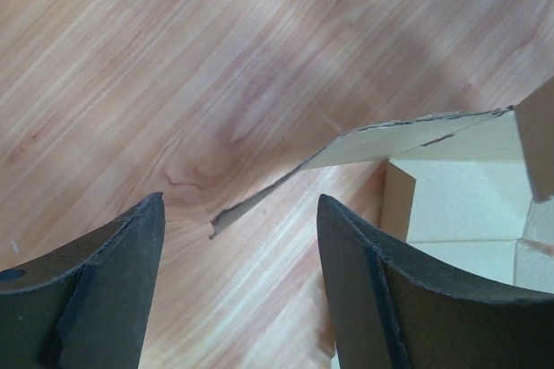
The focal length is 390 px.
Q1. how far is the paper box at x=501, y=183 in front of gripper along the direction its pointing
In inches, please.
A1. 3.0

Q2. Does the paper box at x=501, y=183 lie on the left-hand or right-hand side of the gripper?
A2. right

